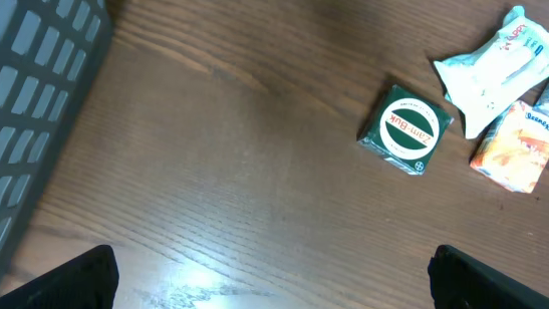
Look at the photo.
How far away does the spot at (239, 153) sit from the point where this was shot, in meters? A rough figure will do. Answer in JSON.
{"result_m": 0.31}
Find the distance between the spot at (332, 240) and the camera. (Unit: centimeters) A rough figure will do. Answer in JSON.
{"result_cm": 31}
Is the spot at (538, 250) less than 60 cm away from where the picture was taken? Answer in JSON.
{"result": true}
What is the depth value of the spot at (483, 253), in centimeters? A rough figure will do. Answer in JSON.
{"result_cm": 32}
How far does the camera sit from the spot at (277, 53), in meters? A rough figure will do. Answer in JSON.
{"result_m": 0.32}
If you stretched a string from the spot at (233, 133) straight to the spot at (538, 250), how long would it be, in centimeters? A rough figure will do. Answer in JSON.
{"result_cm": 32}
